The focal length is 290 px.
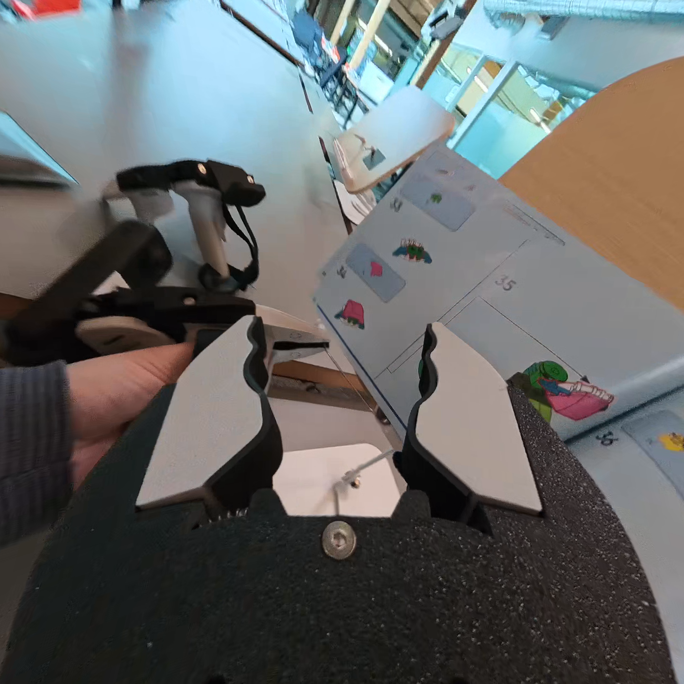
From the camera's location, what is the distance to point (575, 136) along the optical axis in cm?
14.4

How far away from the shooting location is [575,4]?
3.135 meters

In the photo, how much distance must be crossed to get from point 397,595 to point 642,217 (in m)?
0.182

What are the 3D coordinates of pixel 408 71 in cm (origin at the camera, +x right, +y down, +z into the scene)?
(114.9, -464.8, 493.6)

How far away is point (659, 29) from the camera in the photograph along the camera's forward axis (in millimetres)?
3103

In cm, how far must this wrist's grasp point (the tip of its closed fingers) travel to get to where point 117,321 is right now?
12.3

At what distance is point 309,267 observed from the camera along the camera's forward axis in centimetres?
45.9

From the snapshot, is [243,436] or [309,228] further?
[309,228]

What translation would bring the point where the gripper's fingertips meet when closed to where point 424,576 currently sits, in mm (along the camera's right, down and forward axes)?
(13, 47, -98)

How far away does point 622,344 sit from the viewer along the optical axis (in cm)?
12.5

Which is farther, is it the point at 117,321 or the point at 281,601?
the point at 117,321

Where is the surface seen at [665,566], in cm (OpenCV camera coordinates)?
(10.8, 7.5, 9.6)

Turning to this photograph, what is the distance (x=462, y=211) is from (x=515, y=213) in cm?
2.8

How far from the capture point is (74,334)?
0.165 m

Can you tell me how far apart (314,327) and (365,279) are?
4.8cm

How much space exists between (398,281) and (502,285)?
0.058 metres

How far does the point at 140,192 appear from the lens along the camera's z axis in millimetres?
276

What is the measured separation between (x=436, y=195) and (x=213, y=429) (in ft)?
0.580

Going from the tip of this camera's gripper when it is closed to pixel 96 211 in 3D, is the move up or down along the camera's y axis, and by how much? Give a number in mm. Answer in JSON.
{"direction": "up", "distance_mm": 125}

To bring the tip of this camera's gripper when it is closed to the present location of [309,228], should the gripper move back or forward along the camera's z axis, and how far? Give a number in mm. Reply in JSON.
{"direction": "forward", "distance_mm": 403}

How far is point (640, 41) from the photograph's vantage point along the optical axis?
327.1cm

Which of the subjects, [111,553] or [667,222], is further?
[667,222]

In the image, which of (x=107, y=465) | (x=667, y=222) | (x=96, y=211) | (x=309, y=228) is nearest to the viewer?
(x=107, y=465)

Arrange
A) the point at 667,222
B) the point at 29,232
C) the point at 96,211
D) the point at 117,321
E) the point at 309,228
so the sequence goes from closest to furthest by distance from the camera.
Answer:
the point at 667,222
the point at 117,321
the point at 29,232
the point at 96,211
the point at 309,228

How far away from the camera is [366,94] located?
4.818 metres

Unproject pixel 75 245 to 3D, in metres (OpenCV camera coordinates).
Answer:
(-0.241, -0.087, 0.260)
